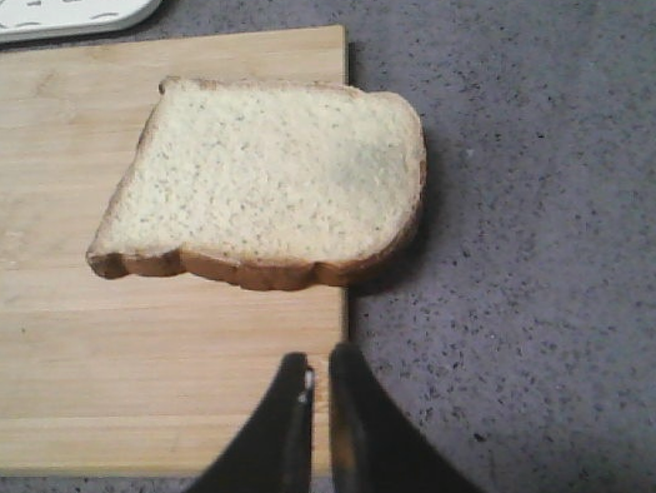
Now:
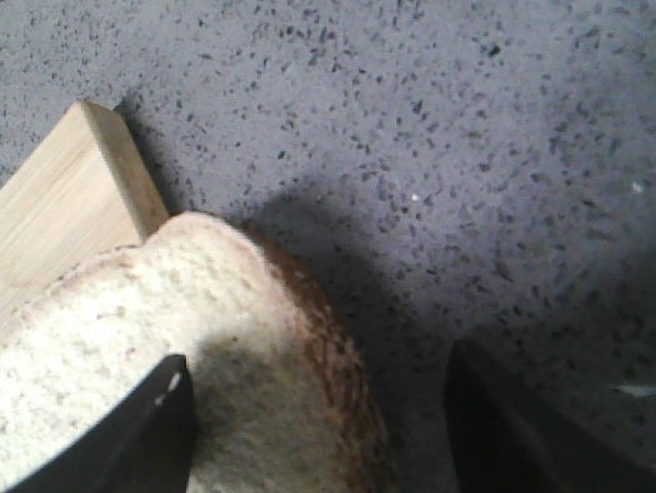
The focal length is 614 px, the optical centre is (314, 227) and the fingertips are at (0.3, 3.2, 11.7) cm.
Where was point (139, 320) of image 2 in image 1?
[346, 117]
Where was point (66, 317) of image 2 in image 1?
[307, 97]
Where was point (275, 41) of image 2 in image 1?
[449, 72]
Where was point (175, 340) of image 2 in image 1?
[359, 132]
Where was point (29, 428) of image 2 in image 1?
[259, 125]
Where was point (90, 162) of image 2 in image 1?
[333, 53]
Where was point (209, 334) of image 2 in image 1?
[378, 138]
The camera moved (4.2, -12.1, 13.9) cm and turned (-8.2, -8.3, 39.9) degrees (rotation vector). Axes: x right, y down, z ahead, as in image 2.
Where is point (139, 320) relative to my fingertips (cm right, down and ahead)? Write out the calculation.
Match in image 1: (346, 117)
Lens distortion: small
Corrected for the turn = (346, 117) rotated by (8.2, 8.3, -39.9) degrees = (319, 4)
Disparity in y = 4 - 320 = -316 px
Pixels from centre = 4 - 227 = -223 px
Depth = (focal length * move down - pixels from centre * move ahead) / disparity = (614 * (-12.1) - (-223) * 13.9) / (-316) = (-7429.4 - (-3099.7)) / (-316) = -4329.7 / (-316) = 13.7 cm
Right of the camera = (x - centre x) * depth / focal length = (139 - 314) * 13.7 / 614 = -3.9 cm
Down from the camera = (y - centre y) * depth / focal length = (320 - 227) * 13.7 / 614 = 2.1 cm
Offset = (right, down, depth) - fingertips = (-3.9, 2.1, 13.7) - (0.3, 3.2, 11.7) = (-4.2, -1.1, 2.0) cm
Between the fingers? no
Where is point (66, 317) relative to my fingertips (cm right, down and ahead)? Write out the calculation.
Match in image 1: (307, 97)
Lens distortion: small
Corrected for the turn = (307, 97) rotated by (8.2, 8.3, -39.9) degrees = (275, 15)
Disparity in y = 15 - 317 = -302 px
Pixels from centre = 15 - 227 = -212 px
Depth = (focal length * move down - pixels from centre * move ahead) / disparity = (614 * (-12.1) - (-212) * 13.9) / (-302) = (-7429.4 - (-2946.8)) / (-302) = -4482.6 / (-302) = 14.8 cm
Right of the camera = (x - centre x) * depth / focal length = (66 - 314) * 14.8 / 614 = -6.0 cm
Down from the camera = (y - centre y) * depth / focal length = (317 - 227) * 14.8 / 614 = 2.2 cm
Offset = (right, down, depth) - fingertips = (-6.0, 2.2, 14.8) - (0.3, 3.2, 11.7) = (-6.3, -1.0, 3.1) cm
Between the fingers? no
